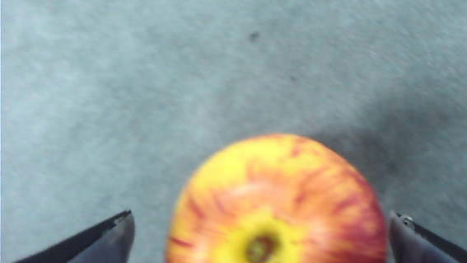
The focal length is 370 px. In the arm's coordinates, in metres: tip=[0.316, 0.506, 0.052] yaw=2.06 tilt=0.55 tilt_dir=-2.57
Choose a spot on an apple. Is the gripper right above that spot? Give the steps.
Apple: at (276, 234)
Spot straight below the gripper: (269, 221)
Gap right in the image ≈ 0.004 m
Gap up in the image ≈ -0.003 m
Image right, in the arm's axes = (cos(yaw), sin(yaw)) = (cos(2.06), sin(2.06)) = (-0.470, 0.883)
Image up, in the arm's axes = (-sin(yaw), cos(yaw)) = (-0.883, -0.470)
Move = gap right · image right + gap up · image up = 0.004 · (-0.470, 0.883) + (-0.003) · (-0.883, -0.470) = (0.001, 0.005) m
Goal = tip + move = (0.316, 0.506) + (0.001, 0.005) = (0.317, 0.511) m
Length of the move = √(0.001² + 0.005²) = 0.005 m
Lined up (within 0.02 m)? 0.005 < 0.02, so yes
